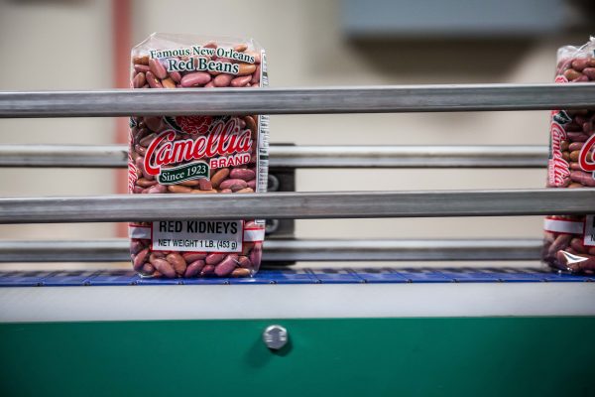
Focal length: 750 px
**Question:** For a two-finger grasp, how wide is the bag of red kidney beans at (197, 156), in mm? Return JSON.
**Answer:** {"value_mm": 101}

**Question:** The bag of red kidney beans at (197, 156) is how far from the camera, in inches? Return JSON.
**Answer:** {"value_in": 21.6}

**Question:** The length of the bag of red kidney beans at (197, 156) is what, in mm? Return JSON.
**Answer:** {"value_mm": 175}

